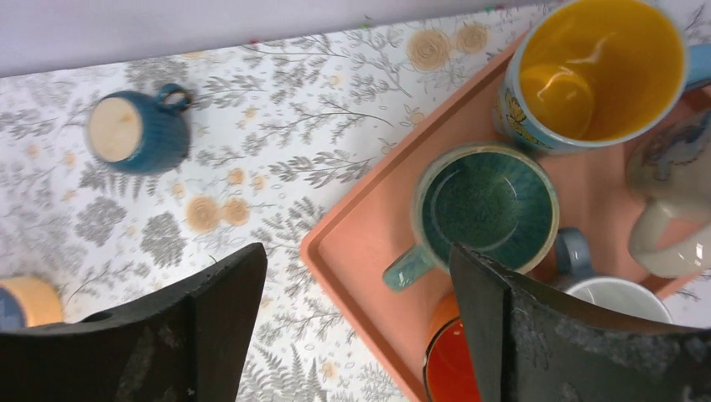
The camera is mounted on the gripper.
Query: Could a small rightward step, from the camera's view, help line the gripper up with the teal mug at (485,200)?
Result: Yes.
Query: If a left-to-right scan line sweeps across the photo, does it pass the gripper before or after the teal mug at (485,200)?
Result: Before.
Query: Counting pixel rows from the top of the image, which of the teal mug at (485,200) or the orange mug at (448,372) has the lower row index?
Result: The teal mug.
